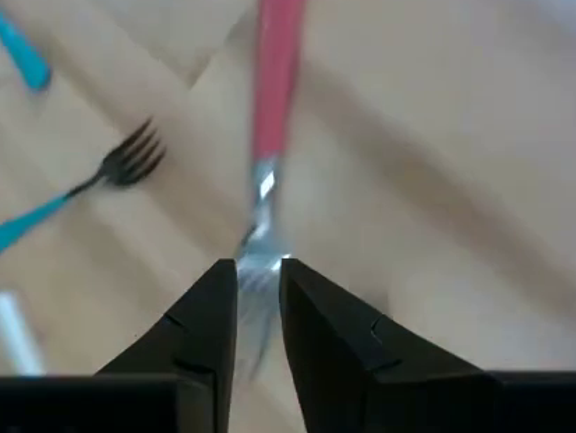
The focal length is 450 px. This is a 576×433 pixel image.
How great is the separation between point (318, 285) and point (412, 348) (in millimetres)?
26

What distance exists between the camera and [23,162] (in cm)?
25.0

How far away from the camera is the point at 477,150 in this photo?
0.179 meters

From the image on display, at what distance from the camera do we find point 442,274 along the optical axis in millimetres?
189

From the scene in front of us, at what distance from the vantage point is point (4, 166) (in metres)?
0.255

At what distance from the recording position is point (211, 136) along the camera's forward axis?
0.690 ft

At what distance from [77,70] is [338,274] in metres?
0.171

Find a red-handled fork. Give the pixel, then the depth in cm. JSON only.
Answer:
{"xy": [271, 62], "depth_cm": 19.0}

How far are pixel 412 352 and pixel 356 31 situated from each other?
0.492ft

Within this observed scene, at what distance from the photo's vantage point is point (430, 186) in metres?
0.186

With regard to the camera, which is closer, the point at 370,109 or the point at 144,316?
the point at 370,109

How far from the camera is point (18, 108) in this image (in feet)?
0.806

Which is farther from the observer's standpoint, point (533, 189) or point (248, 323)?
point (248, 323)

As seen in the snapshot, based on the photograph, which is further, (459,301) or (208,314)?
(459,301)

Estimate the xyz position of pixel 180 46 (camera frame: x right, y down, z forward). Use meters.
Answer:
(-0.051, -0.080, 0.209)

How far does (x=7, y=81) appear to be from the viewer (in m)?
0.246

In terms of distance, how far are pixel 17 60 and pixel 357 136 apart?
199mm

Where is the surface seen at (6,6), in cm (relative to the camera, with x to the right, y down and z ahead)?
(-16.2, -12.1, 23.8)
